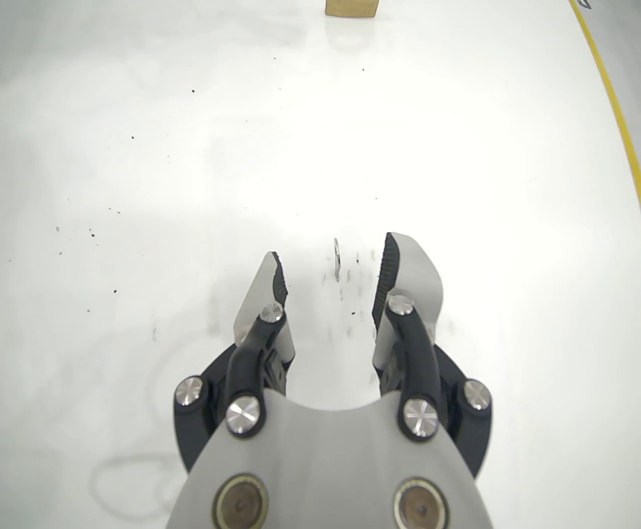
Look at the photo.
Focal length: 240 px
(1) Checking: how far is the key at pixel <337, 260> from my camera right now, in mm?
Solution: 160 mm
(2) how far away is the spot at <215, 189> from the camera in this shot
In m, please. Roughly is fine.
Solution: 0.16 m
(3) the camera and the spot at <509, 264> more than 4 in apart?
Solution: yes
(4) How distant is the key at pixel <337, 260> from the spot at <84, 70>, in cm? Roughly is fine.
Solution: 26 cm
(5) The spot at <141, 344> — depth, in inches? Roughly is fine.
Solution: 6 in
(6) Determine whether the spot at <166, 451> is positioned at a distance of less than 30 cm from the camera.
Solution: yes
